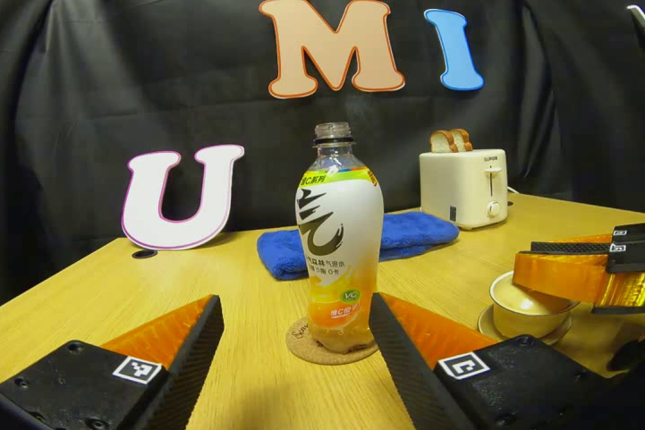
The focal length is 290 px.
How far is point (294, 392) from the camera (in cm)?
15.0
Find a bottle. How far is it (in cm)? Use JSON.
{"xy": [340, 208], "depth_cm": 17.0}
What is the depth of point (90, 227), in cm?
60.2
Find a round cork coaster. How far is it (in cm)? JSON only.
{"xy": [304, 345], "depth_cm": 20.8}
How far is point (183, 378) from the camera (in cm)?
7.2
